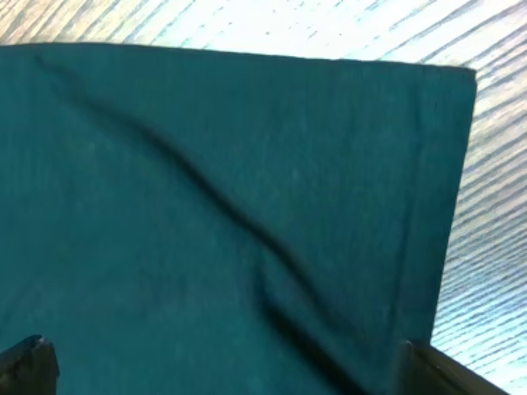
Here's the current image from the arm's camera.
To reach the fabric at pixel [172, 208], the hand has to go left.
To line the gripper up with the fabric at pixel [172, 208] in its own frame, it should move 2.7 cm to the left and 3.5 cm down.
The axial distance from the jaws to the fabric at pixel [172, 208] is 14.3 cm.
